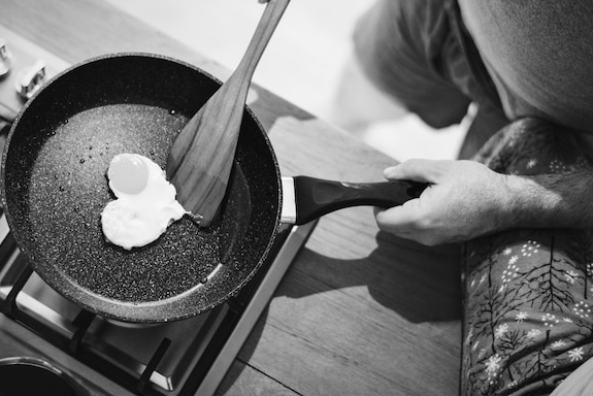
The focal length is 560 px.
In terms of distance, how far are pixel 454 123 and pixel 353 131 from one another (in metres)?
0.49

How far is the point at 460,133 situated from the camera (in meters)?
1.97

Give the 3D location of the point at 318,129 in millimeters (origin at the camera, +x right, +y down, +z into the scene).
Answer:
(38, -121, 994)

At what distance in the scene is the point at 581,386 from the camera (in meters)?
0.70

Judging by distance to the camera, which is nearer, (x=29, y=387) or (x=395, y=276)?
(x=29, y=387)

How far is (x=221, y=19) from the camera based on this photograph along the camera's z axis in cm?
194

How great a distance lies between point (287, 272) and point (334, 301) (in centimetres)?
9

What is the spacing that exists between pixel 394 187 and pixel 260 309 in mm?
281

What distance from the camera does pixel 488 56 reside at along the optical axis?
945 millimetres

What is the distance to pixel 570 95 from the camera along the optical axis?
858mm

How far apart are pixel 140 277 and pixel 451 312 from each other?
50 cm

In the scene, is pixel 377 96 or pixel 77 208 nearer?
pixel 77 208

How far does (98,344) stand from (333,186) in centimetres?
43

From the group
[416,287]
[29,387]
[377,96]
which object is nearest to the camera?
[29,387]

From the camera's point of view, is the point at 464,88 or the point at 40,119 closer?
the point at 40,119

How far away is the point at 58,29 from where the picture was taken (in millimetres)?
981

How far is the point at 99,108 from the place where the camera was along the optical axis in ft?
2.95

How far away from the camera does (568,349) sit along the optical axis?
0.75 metres

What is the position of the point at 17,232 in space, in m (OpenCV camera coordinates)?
(-0.37, 0.05, 0.76)

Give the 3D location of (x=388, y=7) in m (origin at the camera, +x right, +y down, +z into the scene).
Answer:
(0.19, -0.39, 1.17)

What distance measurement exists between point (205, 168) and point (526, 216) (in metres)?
0.49

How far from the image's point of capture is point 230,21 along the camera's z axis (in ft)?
6.36

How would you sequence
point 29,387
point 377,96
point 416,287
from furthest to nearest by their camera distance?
1. point 377,96
2. point 416,287
3. point 29,387
